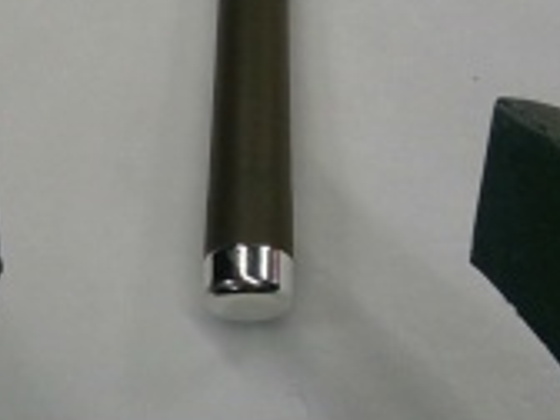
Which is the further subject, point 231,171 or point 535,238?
point 231,171

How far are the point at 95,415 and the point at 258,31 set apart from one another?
0.10m

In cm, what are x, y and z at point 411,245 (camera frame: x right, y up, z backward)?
(2.8, -0.7, -16.2)

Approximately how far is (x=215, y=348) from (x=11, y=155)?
0.08 metres

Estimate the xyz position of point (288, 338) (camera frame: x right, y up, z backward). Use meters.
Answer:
(0.001, -0.027, -0.155)

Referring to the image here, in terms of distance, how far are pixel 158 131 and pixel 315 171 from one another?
0.04 m

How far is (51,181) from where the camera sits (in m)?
0.18

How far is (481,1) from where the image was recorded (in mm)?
190

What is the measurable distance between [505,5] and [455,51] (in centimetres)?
1.9

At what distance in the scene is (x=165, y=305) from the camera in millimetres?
163

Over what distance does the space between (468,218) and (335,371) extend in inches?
1.75

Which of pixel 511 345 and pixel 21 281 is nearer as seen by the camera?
pixel 511 345

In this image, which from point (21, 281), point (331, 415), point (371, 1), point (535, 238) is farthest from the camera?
point (371, 1)

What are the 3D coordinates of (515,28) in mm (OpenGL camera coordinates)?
(57, 45, -186)

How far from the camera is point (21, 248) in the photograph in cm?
17.4

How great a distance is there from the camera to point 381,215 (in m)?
0.17

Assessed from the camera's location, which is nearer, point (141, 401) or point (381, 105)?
point (141, 401)

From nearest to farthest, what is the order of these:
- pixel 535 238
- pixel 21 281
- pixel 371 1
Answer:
pixel 535 238, pixel 21 281, pixel 371 1

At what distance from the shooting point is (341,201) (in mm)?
169

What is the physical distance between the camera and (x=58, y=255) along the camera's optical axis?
17.2cm

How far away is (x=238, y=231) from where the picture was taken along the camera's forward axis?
0.15 m

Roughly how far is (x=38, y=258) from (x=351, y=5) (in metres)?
0.11

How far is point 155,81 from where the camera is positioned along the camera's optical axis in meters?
0.19
